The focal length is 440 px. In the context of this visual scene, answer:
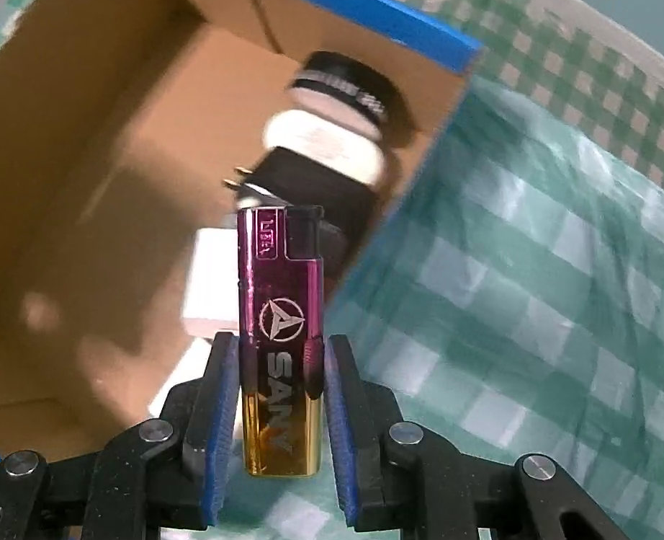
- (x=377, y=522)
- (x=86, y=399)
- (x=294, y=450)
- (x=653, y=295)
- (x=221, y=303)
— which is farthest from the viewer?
(x=86, y=399)

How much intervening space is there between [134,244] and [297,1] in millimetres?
181

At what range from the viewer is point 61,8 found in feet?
0.622

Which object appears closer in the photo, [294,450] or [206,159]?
[294,450]

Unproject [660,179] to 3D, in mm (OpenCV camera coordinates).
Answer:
(538, -129, 563)

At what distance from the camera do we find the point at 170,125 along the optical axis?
0.274 meters

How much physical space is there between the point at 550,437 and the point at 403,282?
0.456ft

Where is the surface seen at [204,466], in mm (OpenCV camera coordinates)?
(-22, 36, 72)

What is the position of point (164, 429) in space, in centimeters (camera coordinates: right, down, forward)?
(-3.1, 3.1, 7.7)

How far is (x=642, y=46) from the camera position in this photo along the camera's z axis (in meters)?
0.524

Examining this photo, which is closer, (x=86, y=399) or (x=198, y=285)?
(x=198, y=285)

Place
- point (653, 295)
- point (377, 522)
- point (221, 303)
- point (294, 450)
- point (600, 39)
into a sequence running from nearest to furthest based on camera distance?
1. point (377, 522)
2. point (294, 450)
3. point (221, 303)
4. point (653, 295)
5. point (600, 39)

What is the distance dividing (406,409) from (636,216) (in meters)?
0.196

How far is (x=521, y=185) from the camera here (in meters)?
0.254

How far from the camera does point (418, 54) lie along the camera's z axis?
0.179 m

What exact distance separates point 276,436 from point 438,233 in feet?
0.574

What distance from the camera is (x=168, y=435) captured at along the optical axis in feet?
0.249

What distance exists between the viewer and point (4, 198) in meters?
0.236

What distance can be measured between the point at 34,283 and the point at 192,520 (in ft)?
0.939

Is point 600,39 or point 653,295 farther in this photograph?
point 600,39

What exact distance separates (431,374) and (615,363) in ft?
0.412

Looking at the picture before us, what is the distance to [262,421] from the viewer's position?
114 mm

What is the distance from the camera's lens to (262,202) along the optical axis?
0.217 metres
